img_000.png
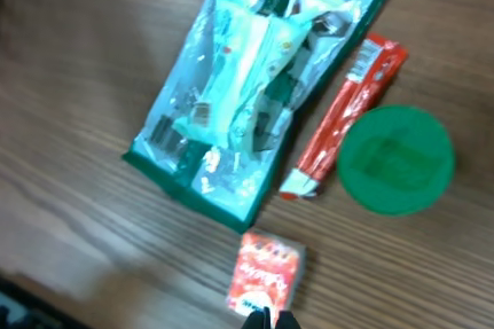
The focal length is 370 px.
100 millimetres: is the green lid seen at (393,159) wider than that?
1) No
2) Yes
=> 1
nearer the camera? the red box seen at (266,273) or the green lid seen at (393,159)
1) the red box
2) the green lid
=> 2
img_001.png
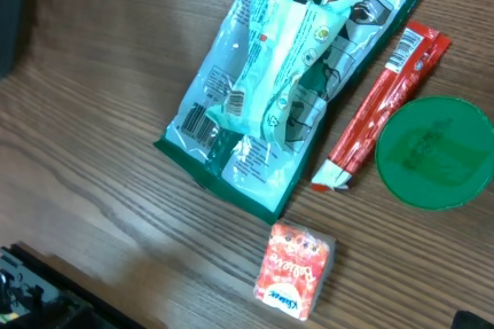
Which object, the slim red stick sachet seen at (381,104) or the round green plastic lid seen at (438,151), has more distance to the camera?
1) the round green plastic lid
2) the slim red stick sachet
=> 2
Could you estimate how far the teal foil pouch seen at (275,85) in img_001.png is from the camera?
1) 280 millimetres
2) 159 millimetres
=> 1
